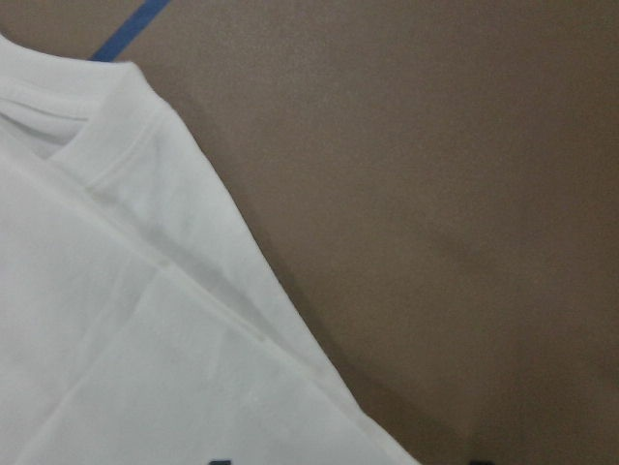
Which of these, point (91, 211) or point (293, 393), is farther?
point (91, 211)

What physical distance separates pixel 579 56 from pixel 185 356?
17.8 centimetres

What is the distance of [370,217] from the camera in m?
0.163

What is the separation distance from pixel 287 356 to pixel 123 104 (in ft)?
0.405

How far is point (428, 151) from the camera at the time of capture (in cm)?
16.3

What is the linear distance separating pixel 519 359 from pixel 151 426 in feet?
0.427

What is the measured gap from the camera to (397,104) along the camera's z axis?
169mm

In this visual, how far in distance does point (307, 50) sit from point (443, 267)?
101 mm

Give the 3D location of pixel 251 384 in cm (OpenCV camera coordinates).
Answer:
(-2.1, 5.4, 15.7)

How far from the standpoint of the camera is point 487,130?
6.30 inches

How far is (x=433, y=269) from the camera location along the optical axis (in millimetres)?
155

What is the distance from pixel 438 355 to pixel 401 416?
24mm

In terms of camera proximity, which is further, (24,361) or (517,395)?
(24,361)

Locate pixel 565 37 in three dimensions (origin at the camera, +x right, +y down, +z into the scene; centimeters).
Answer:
(9.2, -7.0, 16.1)

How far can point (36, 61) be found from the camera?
0.204m

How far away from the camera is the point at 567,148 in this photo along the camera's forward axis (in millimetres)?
154

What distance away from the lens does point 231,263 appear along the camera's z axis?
0.547 ft

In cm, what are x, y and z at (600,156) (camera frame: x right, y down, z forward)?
(9.8, -2.5, 15.1)

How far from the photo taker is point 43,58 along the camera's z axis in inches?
8.01

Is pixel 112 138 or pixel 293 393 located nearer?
pixel 293 393

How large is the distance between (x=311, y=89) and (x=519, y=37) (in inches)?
3.11
